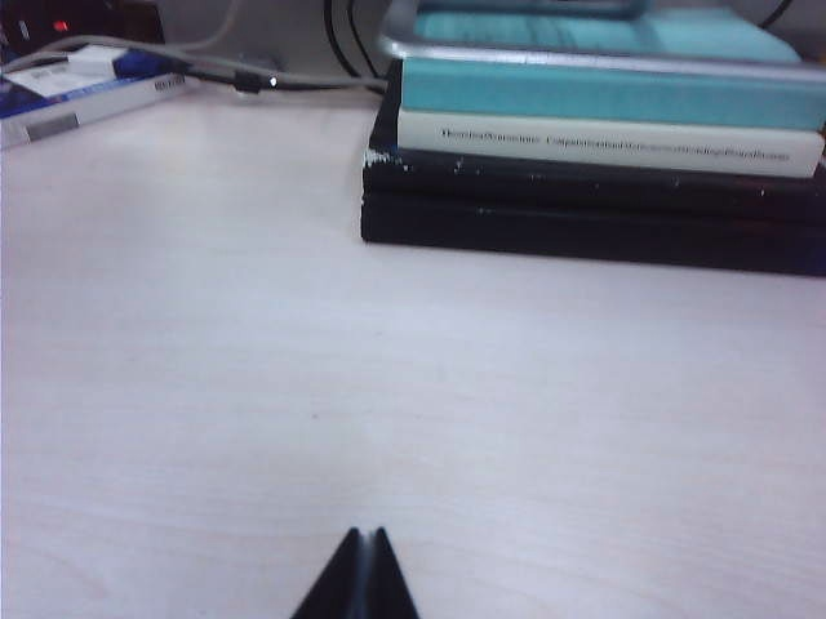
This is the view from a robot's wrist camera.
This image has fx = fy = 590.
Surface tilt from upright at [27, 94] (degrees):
89 degrees
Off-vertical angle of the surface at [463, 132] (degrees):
7 degrees
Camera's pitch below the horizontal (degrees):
39 degrees
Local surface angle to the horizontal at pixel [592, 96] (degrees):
77 degrees
